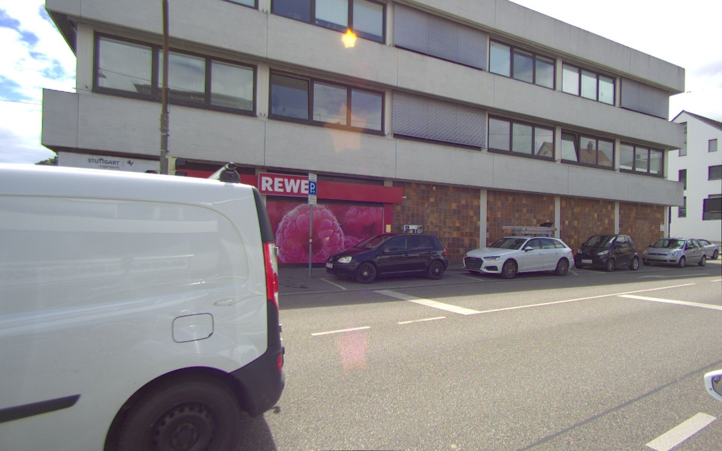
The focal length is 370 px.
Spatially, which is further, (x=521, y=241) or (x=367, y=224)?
(x=367, y=224)

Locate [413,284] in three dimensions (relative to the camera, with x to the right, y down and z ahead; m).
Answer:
(1.44, 1.57, 10.70)

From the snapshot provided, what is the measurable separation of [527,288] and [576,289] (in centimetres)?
118

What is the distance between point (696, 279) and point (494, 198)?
8108 mm

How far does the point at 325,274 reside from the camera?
39.4 feet

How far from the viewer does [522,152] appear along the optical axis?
19.2m

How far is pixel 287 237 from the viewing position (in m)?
2.46

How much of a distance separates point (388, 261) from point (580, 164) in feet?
51.8

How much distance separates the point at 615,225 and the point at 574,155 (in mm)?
5242

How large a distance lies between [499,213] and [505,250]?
19.6 feet

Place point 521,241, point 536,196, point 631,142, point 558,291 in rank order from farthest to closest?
1. point 631,142
2. point 536,196
3. point 521,241
4. point 558,291

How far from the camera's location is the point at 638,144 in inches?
938

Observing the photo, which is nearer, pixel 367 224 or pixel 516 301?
pixel 516 301

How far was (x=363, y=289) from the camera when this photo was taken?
971cm

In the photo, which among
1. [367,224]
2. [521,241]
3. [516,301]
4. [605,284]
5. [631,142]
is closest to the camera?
[516,301]

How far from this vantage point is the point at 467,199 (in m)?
17.5

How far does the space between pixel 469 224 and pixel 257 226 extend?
16.2 metres

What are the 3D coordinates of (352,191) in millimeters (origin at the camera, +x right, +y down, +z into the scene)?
(-452, -1402, 14565)

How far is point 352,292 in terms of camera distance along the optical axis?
9.27 m

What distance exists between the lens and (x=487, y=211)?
1803 cm

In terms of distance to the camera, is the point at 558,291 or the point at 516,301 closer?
the point at 516,301

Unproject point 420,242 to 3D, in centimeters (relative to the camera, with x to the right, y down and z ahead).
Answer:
(191, 45, 1244)

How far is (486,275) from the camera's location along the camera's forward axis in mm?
12895
